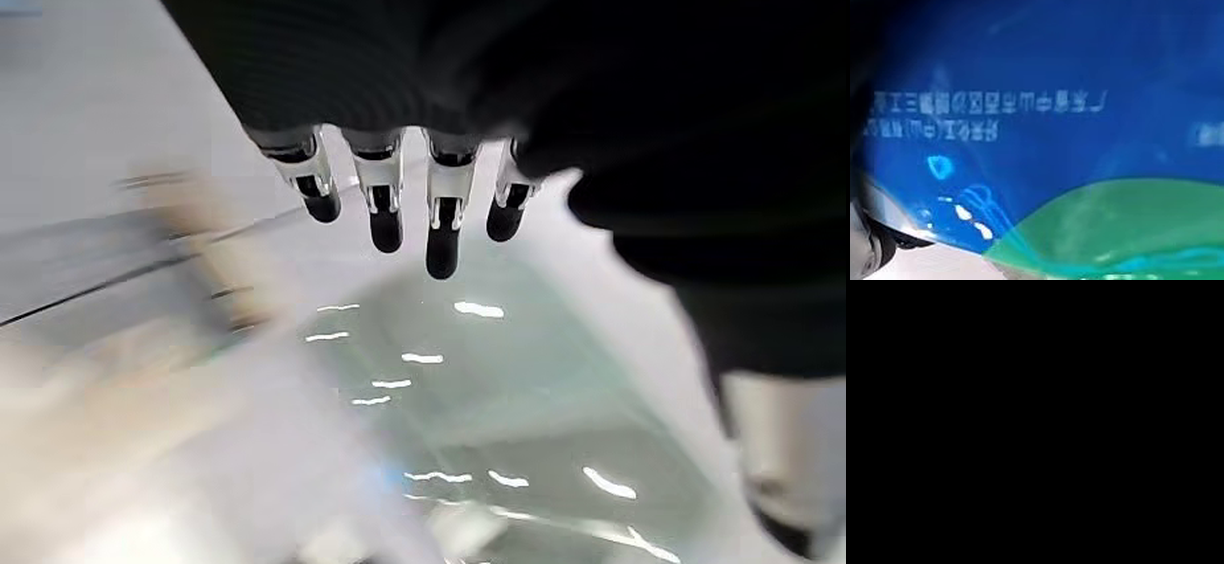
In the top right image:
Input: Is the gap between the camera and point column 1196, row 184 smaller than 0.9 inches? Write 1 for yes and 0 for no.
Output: 0
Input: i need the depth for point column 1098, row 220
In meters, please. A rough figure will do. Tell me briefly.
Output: Point column 1098, row 220 is at a depth of 0.07 meters.
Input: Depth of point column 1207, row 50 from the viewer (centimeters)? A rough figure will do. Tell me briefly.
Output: The camera is separated from point column 1207, row 50 by 6 centimeters.
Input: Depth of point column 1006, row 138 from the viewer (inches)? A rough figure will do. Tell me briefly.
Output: The depth of point column 1006, row 138 is 3 inches.
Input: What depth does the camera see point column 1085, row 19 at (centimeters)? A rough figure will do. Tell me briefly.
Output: In this image, the depth of point column 1085, row 19 is roughly 7 centimeters.
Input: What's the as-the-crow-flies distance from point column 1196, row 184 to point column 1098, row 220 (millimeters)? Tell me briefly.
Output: Taking depth into account, point column 1196, row 184 and point column 1098, row 220 are 19 millimeters apart.
